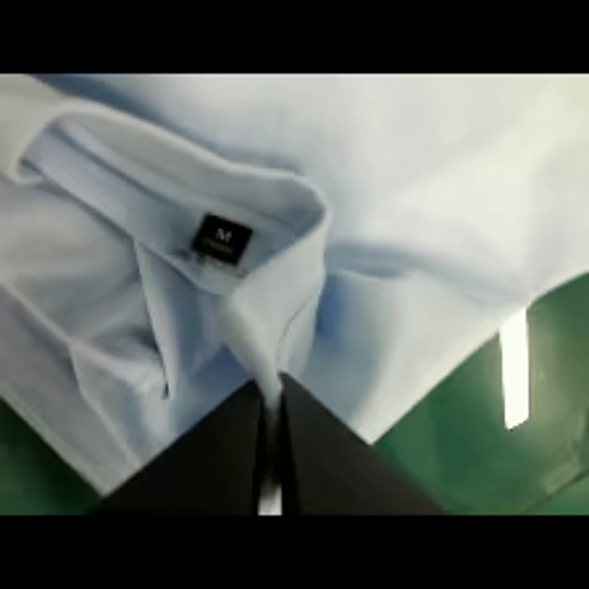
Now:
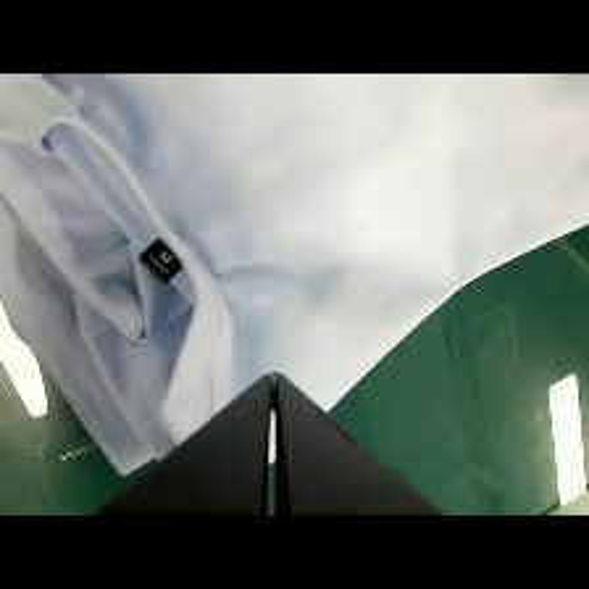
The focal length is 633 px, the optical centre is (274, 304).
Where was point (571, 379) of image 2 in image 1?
out of view
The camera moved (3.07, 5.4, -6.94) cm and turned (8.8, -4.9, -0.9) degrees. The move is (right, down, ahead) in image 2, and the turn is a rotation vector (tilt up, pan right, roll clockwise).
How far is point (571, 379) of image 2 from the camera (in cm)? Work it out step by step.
Match in image 1: out of view, so can't triangulate
Estimated depth ≈ 45.0 cm
